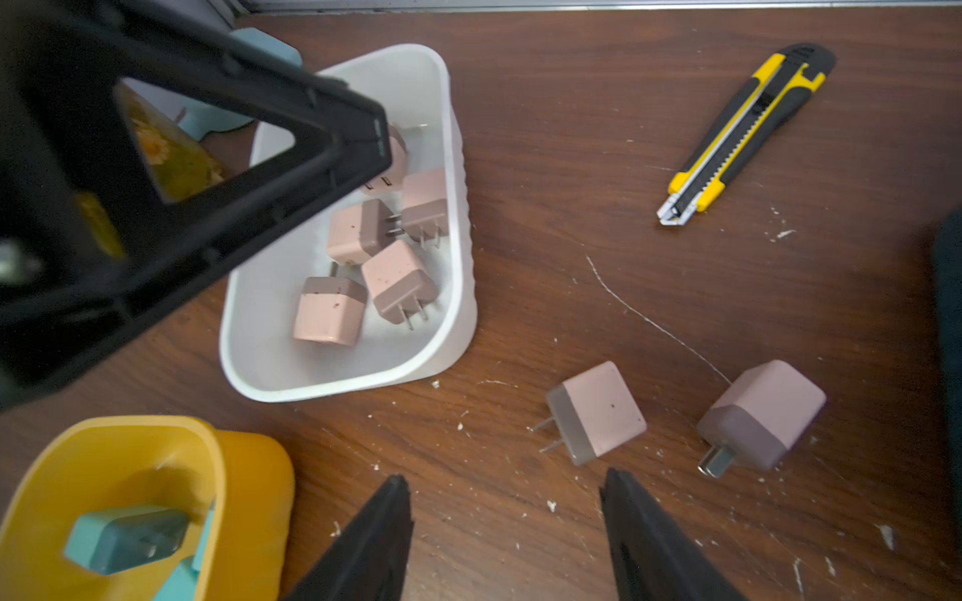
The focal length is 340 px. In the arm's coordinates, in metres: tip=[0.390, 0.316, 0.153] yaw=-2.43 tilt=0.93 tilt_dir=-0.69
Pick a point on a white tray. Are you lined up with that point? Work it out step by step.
White tray: at (458, 291)
Going straight down, the gripper lands at: (544, 483)
Error right in the picture ≈ -0.037 m
Error up in the picture ≈ 0.094 m
Picture right, in the arm's axes = (cos(yaw), sin(yaw)) = (cos(-2.43), sin(-2.43)) = (-0.757, -0.653)
Picture up, in the arm's axes = (-sin(yaw), cos(yaw)) = (0.653, -0.757)
Move = error right · picture right + error up · picture up = -0.037 · (-0.757, -0.653) + 0.094 · (0.653, -0.757) = (0.089, -0.047) m
Target = tip + move = (0.390, 0.316) + (0.089, -0.047) = (0.479, 0.269) m
Distance to move = √(0.089² + (-0.047)²) = 0.101 m
Lined up (within 0.02 m)? 0.101 ≥ 0.02, so no
